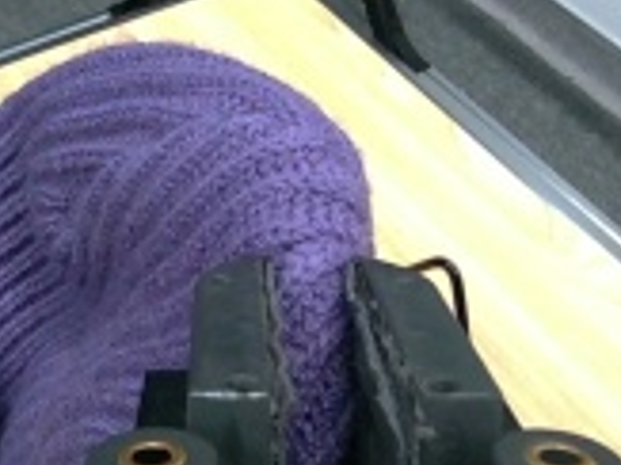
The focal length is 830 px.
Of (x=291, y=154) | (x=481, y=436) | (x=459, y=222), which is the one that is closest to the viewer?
(x=481, y=436)

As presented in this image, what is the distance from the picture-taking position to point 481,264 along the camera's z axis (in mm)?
467

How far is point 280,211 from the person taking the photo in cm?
11.7

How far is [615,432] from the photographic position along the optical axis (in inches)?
16.18

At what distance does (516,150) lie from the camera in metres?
1.38

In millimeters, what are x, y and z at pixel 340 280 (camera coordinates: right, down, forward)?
(4, 6, 111)

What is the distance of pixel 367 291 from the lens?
0.10 metres

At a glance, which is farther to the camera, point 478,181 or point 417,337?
point 478,181

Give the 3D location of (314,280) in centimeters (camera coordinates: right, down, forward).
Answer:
(0.0, 0.6, 10.9)

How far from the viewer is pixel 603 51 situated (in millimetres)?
1497

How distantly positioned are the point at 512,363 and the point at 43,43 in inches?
50.22

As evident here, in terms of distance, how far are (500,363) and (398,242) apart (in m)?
0.09

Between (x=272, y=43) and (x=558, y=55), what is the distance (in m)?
1.11

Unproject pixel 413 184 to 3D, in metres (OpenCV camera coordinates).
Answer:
(0.059, -0.028, 0.497)

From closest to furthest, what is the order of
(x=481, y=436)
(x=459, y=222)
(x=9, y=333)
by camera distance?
(x=481, y=436), (x=9, y=333), (x=459, y=222)

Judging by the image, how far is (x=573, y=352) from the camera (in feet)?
1.44

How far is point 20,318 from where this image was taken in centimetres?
18.0

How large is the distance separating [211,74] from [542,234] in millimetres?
371

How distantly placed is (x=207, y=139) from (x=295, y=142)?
1.4cm

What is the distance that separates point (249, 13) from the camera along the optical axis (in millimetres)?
578

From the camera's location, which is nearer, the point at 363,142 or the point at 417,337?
the point at 417,337

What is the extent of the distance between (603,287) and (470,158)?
0.363 ft

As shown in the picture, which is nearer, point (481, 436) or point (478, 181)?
point (481, 436)
